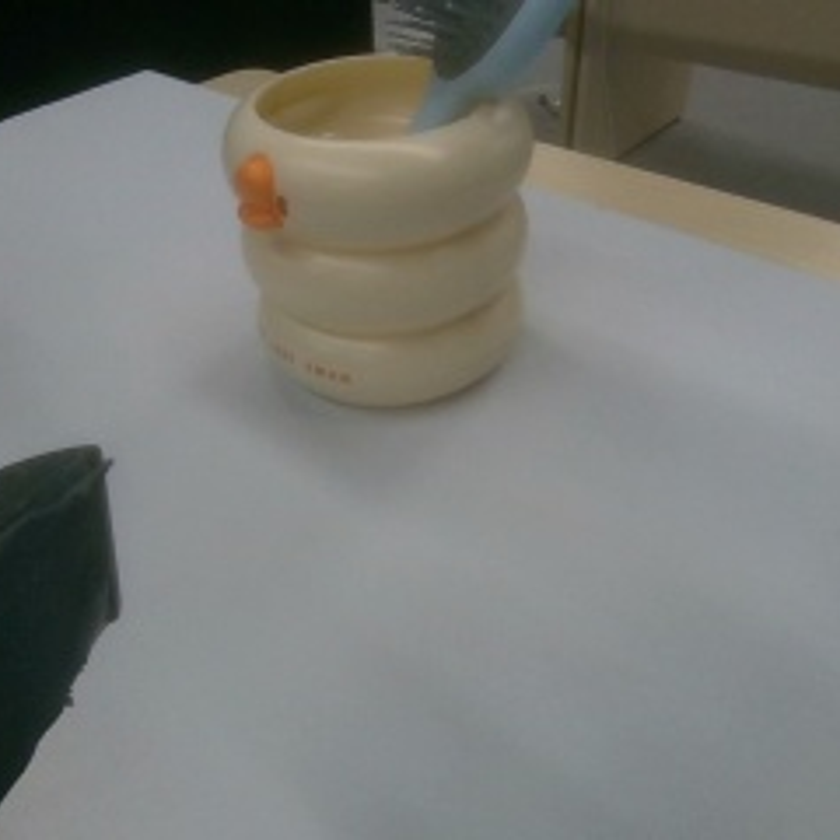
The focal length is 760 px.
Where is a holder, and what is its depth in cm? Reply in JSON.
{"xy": [386, 225], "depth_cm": 23.0}
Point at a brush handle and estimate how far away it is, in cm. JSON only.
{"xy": [519, 50], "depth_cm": 21.9}
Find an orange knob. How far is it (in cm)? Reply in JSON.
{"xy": [260, 194], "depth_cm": 22.9}
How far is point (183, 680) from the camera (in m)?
0.21
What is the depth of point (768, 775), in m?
0.18
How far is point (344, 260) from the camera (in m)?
0.24
